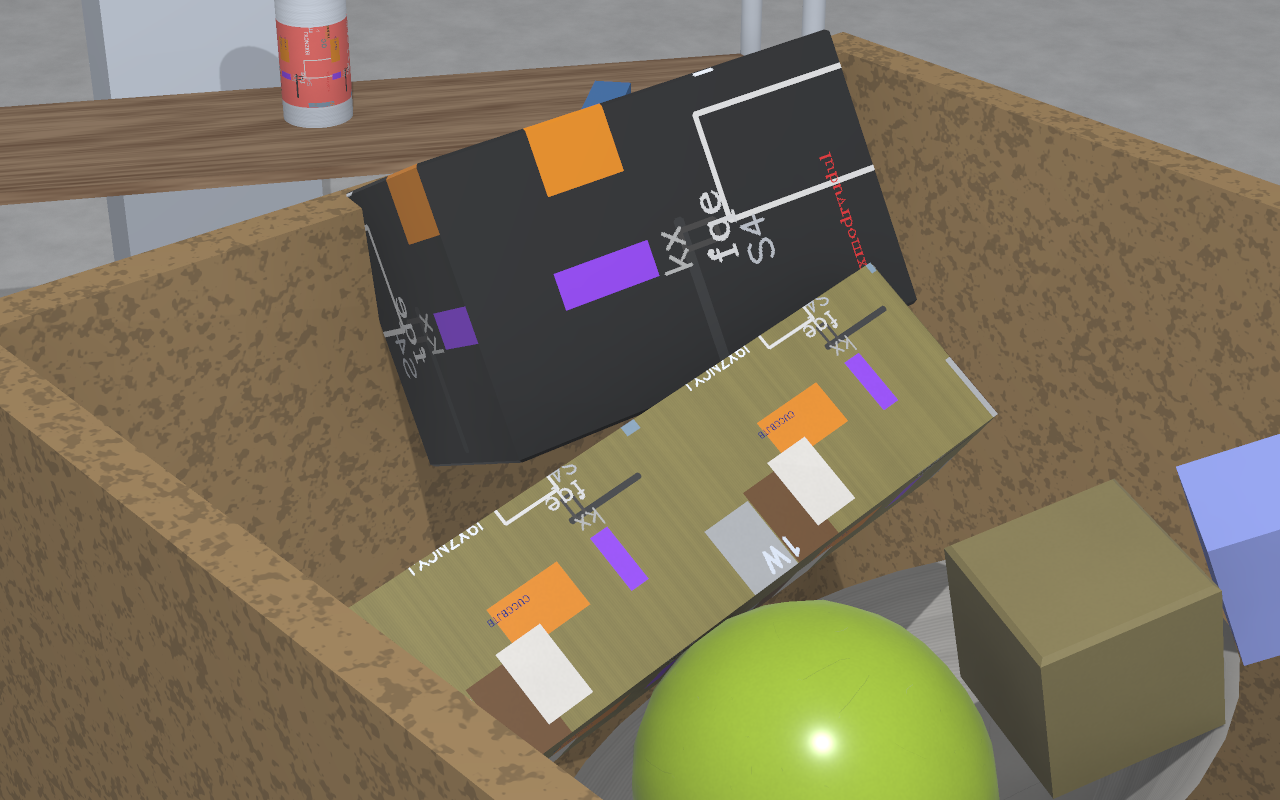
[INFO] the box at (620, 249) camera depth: 512 millimeters
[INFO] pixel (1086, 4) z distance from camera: 3246 millimeters
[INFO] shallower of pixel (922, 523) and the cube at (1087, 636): The cube at (1087, 636)
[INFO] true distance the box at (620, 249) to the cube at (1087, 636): 147 millimeters
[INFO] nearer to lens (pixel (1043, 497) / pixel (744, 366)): Pixel (744, 366)
